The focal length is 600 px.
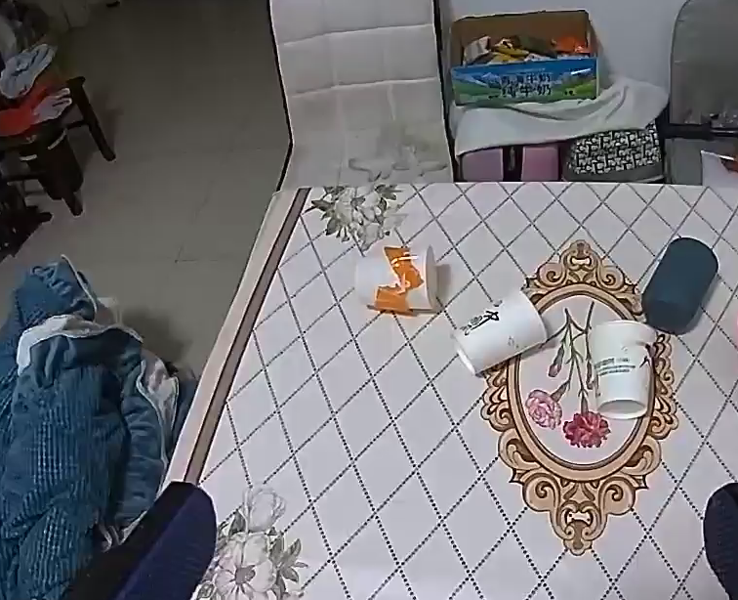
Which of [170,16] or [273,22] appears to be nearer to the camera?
[273,22]

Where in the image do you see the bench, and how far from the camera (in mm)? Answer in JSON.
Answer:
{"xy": [355, 527], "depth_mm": 566}

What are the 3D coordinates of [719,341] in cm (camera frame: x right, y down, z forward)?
(41.3, 4.9, 61.9)

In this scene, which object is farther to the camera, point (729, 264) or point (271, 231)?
point (271, 231)

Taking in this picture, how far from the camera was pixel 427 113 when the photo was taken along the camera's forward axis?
4.730 ft

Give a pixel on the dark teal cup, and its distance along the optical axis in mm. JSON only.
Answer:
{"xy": [679, 284], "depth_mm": 615}

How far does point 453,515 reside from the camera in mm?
558

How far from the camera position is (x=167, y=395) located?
46.10 inches

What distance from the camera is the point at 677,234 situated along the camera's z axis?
0.739 m

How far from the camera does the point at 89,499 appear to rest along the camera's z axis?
0.950 metres

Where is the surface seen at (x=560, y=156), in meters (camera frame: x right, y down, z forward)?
(0.445, -0.340, 1.328)

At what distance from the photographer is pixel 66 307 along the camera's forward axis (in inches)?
45.58

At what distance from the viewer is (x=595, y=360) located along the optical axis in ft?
1.946

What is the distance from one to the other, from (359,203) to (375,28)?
0.674m

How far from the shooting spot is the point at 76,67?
345.3cm

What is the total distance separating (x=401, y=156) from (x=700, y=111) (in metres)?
0.780

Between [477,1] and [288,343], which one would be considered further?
[477,1]

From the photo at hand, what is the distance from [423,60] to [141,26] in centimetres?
319.9

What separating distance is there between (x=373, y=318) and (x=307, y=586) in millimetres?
332
